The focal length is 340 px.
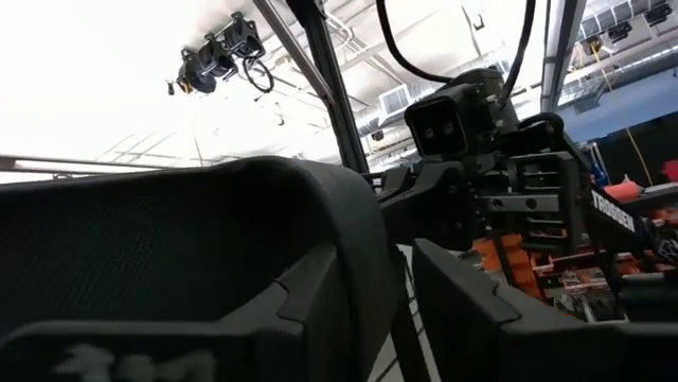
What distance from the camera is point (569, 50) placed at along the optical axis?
8.040 ft

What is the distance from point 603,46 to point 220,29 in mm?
4056

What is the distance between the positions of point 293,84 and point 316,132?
1.189 m

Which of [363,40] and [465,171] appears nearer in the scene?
[465,171]

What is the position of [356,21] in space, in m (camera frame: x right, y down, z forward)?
(0.133, -1.415, 2.810)

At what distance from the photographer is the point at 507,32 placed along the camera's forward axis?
340.7 centimetres

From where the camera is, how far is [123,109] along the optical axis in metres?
3.048

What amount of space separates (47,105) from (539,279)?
3.826m

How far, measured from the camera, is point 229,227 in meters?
0.142

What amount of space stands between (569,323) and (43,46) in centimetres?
306.6

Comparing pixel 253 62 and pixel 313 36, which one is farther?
pixel 253 62

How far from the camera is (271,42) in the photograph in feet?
9.345

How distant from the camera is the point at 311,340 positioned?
0.214ft

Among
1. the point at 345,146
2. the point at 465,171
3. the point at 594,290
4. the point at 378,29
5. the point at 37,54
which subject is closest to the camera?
the point at 465,171

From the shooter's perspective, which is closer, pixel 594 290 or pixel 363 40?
pixel 594 290

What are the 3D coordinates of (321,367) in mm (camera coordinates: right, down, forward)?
(-4, 39, 75)

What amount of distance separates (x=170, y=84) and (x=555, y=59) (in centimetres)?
314.1

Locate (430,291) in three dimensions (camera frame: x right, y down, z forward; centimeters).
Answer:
(2.3, 2.5, 8.8)

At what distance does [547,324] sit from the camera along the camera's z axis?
56mm

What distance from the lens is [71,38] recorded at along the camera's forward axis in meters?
2.202

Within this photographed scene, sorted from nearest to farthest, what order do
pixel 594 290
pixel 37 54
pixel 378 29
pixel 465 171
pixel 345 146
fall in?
1. pixel 465 171
2. pixel 345 146
3. pixel 594 290
4. pixel 37 54
5. pixel 378 29

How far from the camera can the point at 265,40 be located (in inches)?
109.11

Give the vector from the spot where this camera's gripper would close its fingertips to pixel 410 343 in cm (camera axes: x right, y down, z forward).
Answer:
(10.2, 22.2, 43.6)

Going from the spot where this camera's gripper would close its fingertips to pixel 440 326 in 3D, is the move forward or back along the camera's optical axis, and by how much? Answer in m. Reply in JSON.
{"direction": "back", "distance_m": 0.027}

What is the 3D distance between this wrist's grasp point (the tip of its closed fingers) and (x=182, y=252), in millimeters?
83

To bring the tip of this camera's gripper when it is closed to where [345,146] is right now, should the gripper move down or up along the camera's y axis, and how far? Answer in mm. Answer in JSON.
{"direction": "up", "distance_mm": 101}

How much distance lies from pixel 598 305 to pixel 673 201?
607mm
